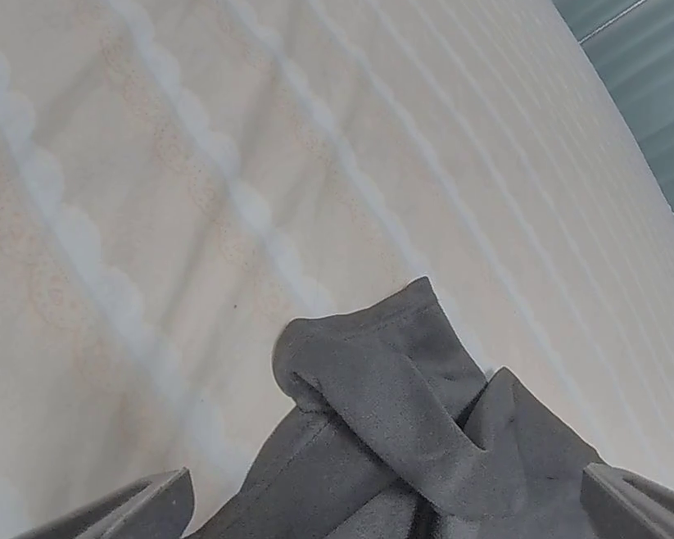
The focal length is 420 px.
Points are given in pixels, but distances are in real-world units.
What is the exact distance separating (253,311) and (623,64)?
153.7cm

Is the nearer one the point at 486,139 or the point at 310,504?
the point at 310,504

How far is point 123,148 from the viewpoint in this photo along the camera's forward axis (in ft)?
0.55

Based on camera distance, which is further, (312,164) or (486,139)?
(486,139)

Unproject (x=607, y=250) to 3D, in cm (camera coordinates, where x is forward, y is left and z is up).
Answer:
(46.5, -33.7, 2.5)

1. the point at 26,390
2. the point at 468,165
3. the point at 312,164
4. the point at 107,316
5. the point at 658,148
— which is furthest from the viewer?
the point at 658,148

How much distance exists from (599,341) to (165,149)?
0.40m

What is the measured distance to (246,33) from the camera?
22.8 centimetres

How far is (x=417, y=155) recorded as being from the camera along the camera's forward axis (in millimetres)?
282

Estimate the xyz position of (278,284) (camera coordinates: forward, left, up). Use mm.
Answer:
(187, 26, -7)

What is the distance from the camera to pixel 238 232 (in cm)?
18.5

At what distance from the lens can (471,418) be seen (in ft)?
0.72

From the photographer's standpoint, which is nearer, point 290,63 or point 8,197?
point 8,197

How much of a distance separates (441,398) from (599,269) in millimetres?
325

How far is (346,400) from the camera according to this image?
178 millimetres

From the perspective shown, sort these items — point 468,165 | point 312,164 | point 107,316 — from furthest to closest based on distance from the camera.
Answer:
point 468,165 → point 312,164 → point 107,316

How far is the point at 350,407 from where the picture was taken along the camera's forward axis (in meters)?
0.18

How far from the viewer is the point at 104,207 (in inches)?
6.08

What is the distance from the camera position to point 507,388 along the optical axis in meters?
0.24

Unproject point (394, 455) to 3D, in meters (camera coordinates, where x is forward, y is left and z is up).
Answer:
(0.179, -0.024, -0.083)

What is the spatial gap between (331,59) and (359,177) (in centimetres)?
9.2

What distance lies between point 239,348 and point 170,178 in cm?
7.7

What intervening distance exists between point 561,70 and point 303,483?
81.6 cm
